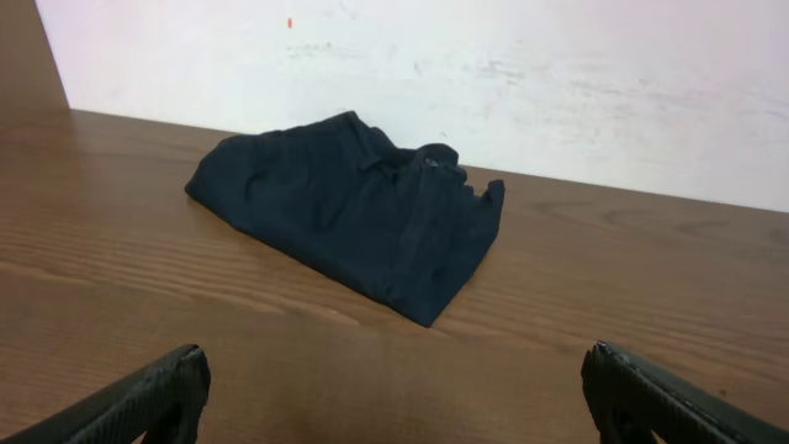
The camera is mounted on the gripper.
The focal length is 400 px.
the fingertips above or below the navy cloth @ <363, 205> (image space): below
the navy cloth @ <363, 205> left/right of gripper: left
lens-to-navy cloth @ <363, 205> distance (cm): 43.7
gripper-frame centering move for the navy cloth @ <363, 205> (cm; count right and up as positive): (-3.8, -10.3)
